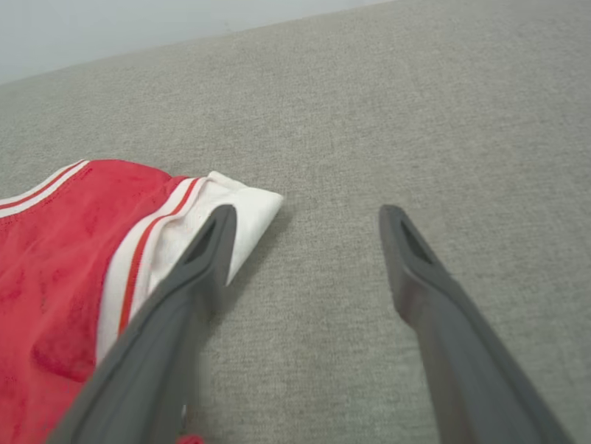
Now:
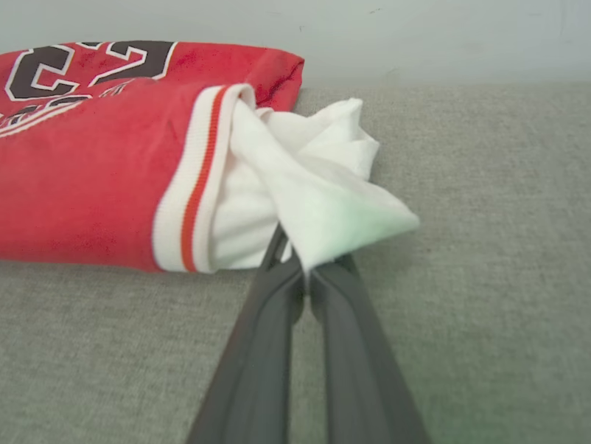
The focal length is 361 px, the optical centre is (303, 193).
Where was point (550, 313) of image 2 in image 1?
[369, 60]
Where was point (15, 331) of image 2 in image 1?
[141, 109]
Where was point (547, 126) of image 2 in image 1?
[390, 9]
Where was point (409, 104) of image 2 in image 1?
[321, 14]
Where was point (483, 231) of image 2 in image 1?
[346, 45]
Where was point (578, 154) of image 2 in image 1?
[401, 16]
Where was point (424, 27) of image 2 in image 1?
out of view
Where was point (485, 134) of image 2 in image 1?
[357, 17]
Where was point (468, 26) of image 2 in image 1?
out of view
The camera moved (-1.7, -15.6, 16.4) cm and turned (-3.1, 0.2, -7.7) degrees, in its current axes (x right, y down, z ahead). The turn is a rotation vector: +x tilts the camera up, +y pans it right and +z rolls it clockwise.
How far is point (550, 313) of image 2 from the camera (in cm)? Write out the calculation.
Same point in image 1: (369, 60)
Lens distortion: too large to triangulate
Depth by eye ≈ 12.0 cm
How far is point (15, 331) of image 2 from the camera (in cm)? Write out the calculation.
Same point in image 1: (141, 109)
Lens distortion: too large to triangulate
Depth by eye ≈ 13.0 cm
